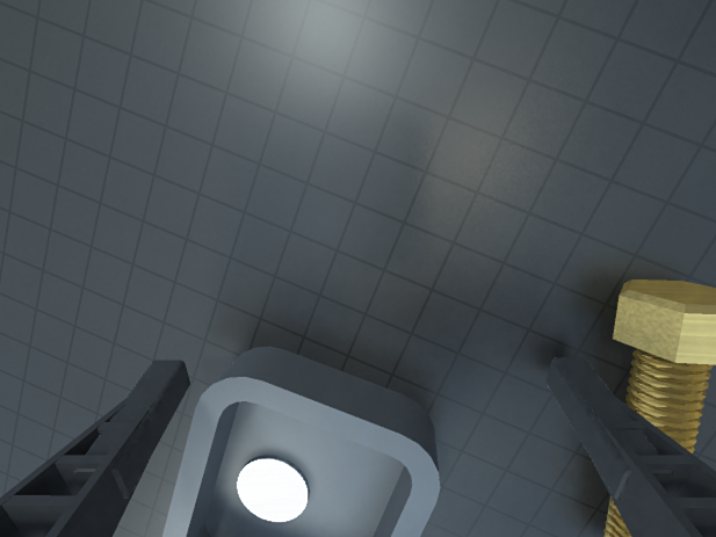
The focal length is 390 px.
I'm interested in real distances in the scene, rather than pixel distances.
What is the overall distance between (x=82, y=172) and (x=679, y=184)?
174 millimetres

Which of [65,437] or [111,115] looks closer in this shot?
[111,115]

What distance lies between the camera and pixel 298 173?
4.53 inches

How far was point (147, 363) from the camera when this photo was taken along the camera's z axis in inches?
5.40

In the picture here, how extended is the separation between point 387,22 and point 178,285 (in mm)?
101

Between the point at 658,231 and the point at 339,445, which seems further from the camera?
the point at 339,445

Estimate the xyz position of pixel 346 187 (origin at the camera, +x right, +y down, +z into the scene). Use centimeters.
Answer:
(-0.3, -2.4, 11.4)

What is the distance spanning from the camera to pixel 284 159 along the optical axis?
0.376 ft

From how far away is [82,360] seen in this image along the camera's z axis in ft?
0.461

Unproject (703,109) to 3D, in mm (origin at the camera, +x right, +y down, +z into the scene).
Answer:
(87, -40, 98)

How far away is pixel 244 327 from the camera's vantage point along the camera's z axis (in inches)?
5.08

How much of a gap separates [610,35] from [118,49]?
5.29 inches

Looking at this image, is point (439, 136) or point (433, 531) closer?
point (439, 136)

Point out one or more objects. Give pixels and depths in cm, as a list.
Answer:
- tray (331,464): 13.3 cm
- coin (273,488): 13.6 cm
- bolt (660,383): 9.8 cm

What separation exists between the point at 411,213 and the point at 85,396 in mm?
136

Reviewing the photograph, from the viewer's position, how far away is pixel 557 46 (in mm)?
99

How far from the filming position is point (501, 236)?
11.2 cm

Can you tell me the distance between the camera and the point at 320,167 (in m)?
0.114
